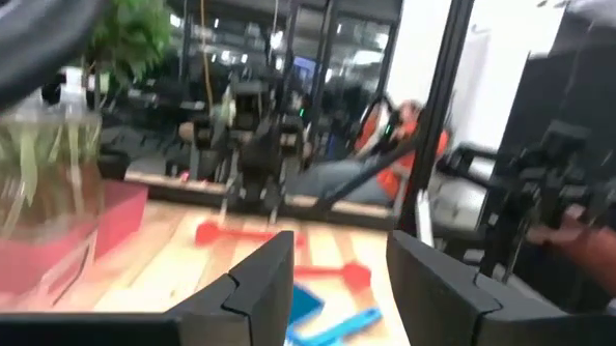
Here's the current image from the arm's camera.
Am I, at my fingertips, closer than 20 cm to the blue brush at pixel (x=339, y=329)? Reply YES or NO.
NO

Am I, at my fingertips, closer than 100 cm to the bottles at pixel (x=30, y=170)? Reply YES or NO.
YES

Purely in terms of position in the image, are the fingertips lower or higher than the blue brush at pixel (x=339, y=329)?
higher

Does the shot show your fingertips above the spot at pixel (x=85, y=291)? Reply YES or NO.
YES

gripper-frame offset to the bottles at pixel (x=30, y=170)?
left by 33.0 cm / down by 5.2 cm / forward by 26.3 cm

